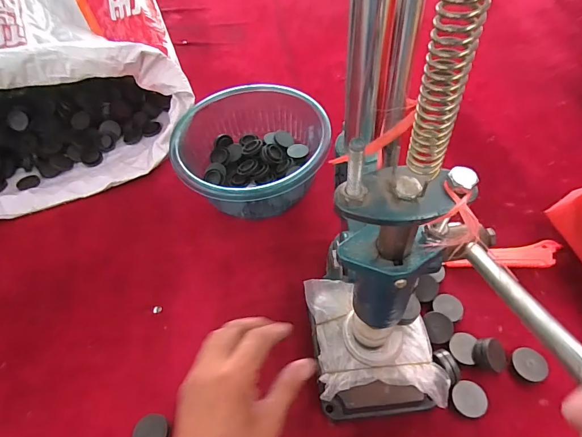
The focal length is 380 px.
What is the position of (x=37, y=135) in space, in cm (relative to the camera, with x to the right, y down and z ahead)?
(-42.7, -13.9, 63.8)

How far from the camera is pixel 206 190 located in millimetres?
455

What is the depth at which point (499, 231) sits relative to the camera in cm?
49.5

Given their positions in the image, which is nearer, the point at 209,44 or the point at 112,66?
the point at 112,66

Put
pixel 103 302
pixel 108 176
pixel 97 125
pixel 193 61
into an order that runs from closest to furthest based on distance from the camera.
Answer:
pixel 103 302 → pixel 108 176 → pixel 97 125 → pixel 193 61

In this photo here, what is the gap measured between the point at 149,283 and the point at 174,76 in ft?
1.012

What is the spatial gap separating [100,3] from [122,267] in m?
0.479

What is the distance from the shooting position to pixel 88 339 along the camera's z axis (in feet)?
1.465

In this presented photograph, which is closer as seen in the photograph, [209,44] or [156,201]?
[156,201]

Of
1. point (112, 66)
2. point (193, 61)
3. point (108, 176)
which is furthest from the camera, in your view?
point (193, 61)

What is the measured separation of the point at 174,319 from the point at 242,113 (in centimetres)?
32.5

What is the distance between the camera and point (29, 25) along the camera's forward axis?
1.859 ft

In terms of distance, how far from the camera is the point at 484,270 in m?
0.260

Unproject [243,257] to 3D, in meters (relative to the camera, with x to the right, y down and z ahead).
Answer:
(-0.064, 0.052, 0.503)

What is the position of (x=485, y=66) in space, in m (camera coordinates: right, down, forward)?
(0.364, -0.285, 0.710)

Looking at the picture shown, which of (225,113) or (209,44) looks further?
(209,44)

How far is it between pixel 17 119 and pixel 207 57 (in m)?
0.359

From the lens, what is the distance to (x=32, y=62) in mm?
494

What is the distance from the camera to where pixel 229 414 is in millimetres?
273

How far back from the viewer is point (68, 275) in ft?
1.645

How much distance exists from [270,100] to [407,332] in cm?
39.4

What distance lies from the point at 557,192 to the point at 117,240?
2.038 ft

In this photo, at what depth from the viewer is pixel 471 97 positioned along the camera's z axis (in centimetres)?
66.3
